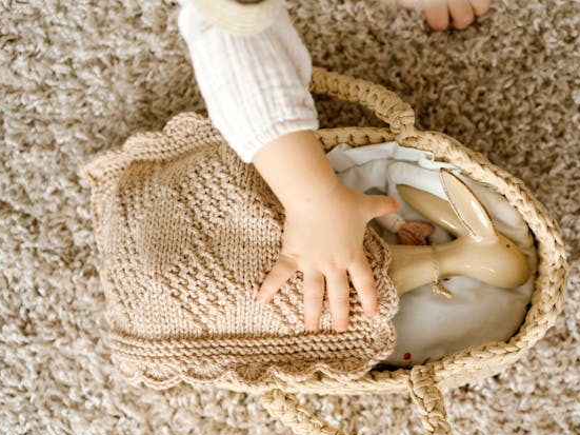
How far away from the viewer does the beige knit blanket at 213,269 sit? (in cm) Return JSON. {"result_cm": 78.3}
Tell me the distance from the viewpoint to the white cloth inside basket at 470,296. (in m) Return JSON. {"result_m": 0.833}
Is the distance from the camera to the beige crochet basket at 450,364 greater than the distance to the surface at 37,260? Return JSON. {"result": false}
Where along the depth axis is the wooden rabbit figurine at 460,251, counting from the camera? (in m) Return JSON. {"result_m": 0.813}
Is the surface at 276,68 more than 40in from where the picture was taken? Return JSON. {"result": false}
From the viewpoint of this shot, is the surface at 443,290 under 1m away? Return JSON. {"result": true}
